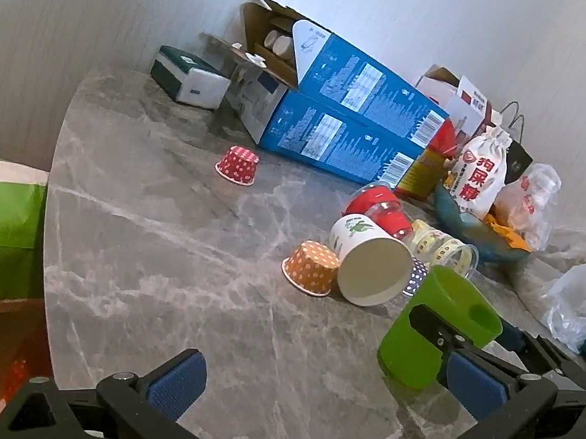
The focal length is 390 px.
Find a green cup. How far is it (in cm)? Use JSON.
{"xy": [410, 359], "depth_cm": 28.4}
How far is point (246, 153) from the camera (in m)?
0.435
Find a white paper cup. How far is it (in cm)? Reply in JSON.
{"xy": [376, 265], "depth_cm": 34.4}
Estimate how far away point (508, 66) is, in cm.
103.2
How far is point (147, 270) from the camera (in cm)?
24.7
